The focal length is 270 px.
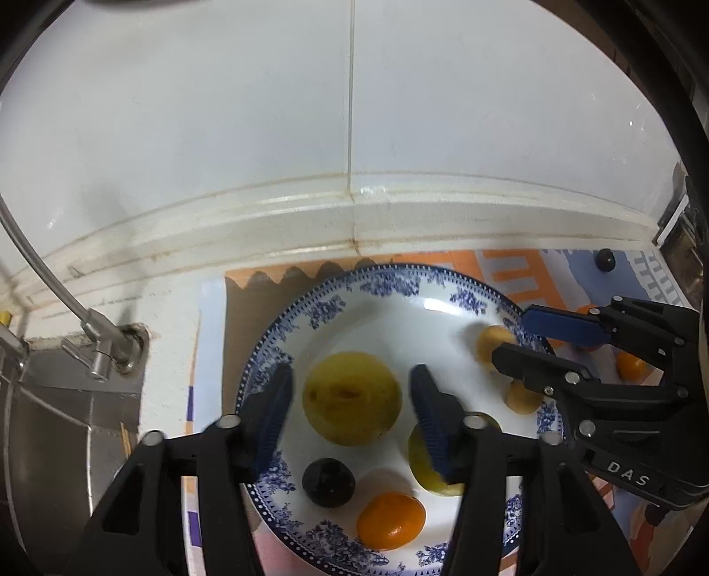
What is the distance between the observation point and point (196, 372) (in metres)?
0.163

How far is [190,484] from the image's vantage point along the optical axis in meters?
0.118

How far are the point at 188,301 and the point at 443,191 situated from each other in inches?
9.36

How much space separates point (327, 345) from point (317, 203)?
4.30 inches

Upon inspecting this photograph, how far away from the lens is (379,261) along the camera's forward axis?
0.212 meters

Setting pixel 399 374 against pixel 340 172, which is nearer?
pixel 399 374

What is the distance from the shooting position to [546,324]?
130 millimetres

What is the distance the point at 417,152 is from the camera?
186 mm

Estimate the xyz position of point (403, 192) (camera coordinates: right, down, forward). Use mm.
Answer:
(44, -90, 213)

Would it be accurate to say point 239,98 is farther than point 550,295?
No

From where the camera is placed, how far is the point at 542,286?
211 mm

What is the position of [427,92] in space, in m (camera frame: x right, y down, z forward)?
(0.053, -0.146, 0.145)

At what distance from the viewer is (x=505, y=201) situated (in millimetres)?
223

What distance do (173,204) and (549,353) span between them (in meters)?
0.315

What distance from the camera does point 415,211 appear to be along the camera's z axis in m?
0.218

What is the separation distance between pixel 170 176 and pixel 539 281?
0.332 metres

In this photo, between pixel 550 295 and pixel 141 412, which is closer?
pixel 141 412

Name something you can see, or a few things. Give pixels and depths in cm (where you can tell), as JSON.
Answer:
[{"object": "blue-and-white plate", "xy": [368, 293], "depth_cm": 19.2}, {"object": "dark plum", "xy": [605, 259]}, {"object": "small tan fruit", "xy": [494, 344]}, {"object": "large yellow-green fruit", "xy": [352, 399], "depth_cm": 9.6}, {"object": "orange kumquat", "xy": [391, 521], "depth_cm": 9.3}, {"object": "steel tap", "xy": [100, 344]}]
